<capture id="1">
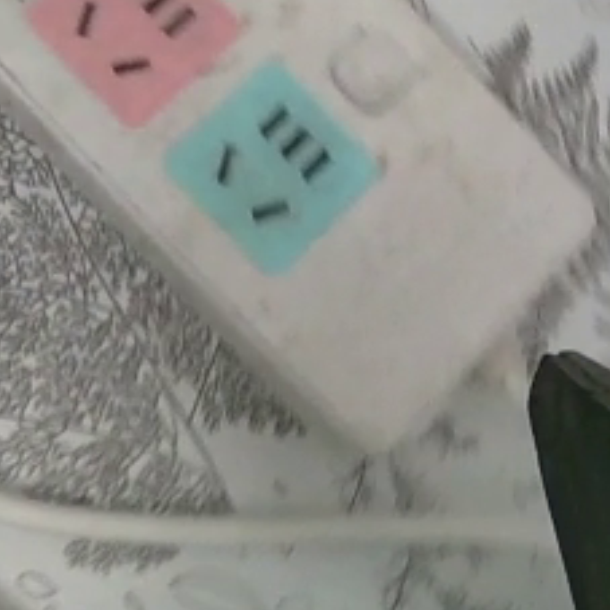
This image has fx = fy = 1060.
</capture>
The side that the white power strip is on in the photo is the right.
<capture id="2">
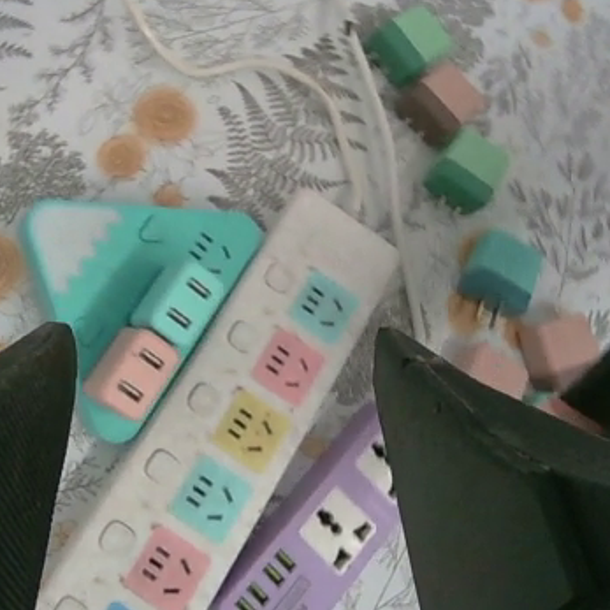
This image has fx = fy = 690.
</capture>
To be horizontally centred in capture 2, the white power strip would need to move right.
